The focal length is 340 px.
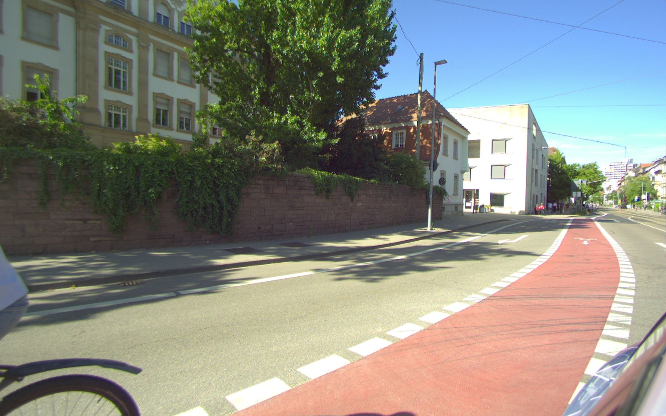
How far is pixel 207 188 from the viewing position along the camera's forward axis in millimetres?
10364

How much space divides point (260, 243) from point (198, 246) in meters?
1.95

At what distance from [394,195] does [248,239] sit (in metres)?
10.4

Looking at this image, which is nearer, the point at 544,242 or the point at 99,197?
the point at 99,197

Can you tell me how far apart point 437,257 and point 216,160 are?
7222mm

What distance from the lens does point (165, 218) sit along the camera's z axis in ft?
32.7

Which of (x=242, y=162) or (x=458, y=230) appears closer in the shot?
(x=242, y=162)

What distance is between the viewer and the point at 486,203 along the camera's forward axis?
140ft

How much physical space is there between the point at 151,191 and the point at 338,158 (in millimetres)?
12296

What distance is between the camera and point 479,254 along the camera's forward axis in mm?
10413

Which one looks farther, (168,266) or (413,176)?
(413,176)

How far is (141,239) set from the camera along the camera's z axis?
31.6ft

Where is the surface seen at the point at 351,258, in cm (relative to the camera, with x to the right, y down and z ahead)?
(65, 149, 987)

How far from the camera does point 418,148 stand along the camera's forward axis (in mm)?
25415

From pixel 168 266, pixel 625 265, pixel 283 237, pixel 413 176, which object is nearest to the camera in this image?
pixel 168 266

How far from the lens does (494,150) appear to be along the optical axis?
46248 mm

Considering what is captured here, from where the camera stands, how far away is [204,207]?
10.5 meters

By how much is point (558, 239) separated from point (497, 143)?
3502 centimetres

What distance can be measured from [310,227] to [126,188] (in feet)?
22.2

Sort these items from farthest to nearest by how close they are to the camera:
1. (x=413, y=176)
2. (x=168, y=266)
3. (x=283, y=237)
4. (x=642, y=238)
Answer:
(x=413, y=176)
(x=642, y=238)
(x=283, y=237)
(x=168, y=266)

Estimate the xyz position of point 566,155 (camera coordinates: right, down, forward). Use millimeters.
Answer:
(48326, -9427, 69793)

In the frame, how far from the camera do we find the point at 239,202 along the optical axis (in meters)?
10.8

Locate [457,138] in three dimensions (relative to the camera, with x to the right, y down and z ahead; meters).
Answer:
(12.00, -5.85, 32.03)
